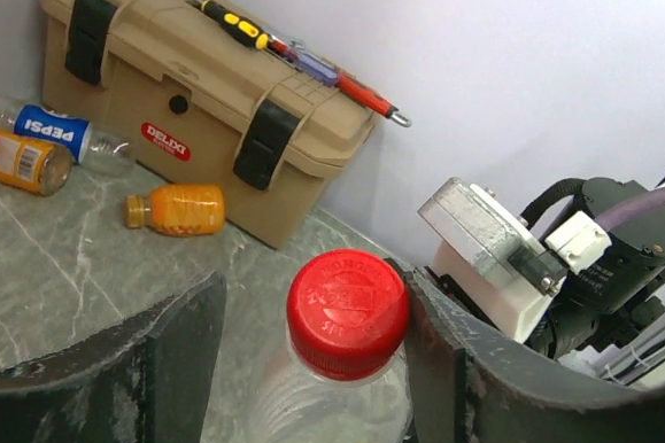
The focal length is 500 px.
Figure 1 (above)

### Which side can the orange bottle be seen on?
left

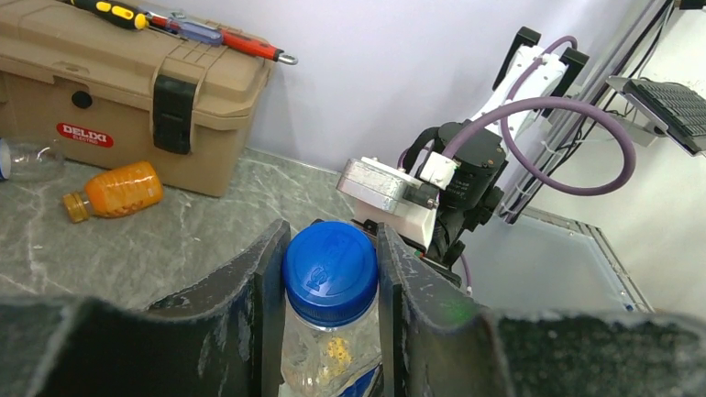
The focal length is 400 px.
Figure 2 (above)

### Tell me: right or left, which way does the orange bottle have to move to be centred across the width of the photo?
right

